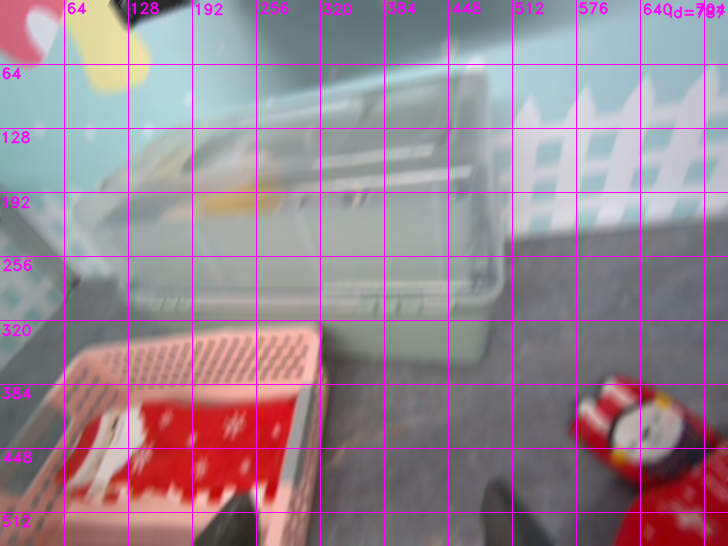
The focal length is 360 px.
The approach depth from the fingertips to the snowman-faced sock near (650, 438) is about 16 centimeters.
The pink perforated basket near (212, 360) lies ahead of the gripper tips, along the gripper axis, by 29 centimeters.
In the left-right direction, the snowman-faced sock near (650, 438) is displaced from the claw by 23 centimeters right.
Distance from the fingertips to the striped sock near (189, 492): 33 centimeters.
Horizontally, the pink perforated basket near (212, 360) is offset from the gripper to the left.
